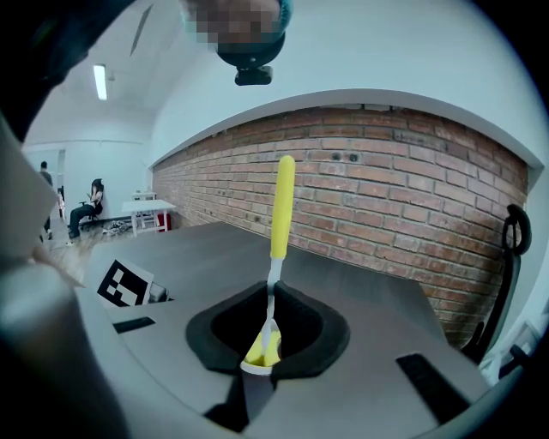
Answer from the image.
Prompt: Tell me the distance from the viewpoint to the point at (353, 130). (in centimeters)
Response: About 42.7 cm.

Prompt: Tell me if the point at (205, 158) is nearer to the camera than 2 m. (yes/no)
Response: yes

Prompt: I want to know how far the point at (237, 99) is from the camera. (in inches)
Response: It's roughly 21.9 in from the lens.

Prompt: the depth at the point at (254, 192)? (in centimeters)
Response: I'd say 73.8 cm.

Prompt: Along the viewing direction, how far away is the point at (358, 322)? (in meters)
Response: Approximately 0.226 m.

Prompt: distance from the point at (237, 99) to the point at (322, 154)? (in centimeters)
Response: It comes to 57.2 cm.

